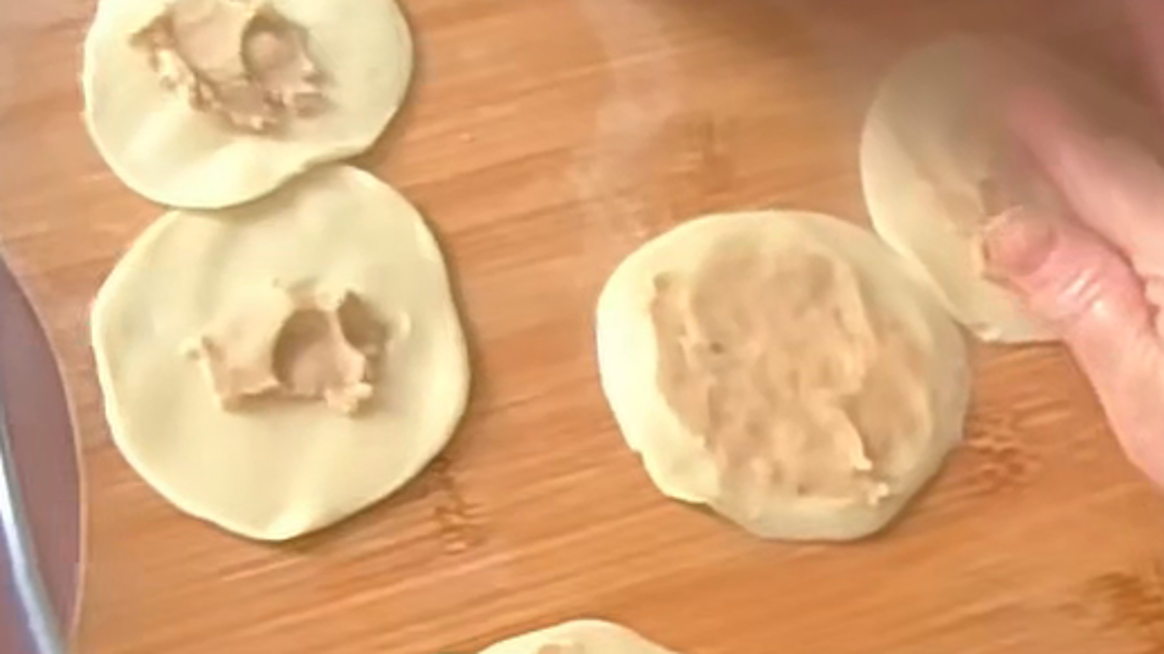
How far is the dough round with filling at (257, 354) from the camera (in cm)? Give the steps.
Edges: (105, 418), (462, 318)
True size: about 8.1 cm
Apparent size = sqrt((462 - 105)^2 + (418 - 318)^2) = 371 px
Focal length: about 1520 px
Depth = focal length * true size / apparent size = 1520 * 8.1 / 371 = 33.2 cm
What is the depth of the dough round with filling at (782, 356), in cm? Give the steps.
Edges: (597, 370), (971, 370)
True size: about 8.4 cm
Apparent size = 971 - 597 = 374 px
Depth = focal length * true size / apparent size = 1520 * 8.4 / 374 = 34.1 cm
